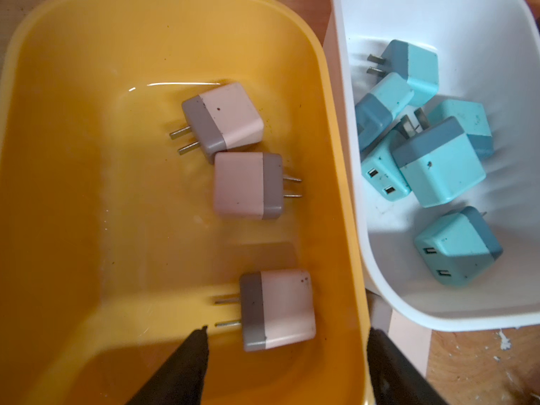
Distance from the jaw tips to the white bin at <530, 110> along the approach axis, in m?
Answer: 0.128 m.
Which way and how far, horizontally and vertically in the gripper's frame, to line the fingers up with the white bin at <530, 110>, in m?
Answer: 0.185 m right, 0.067 m up.
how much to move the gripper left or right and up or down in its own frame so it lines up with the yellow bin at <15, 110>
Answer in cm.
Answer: 12.7 cm left, 7.5 cm up.
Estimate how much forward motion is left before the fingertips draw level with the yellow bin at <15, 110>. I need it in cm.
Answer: 5.7 cm.
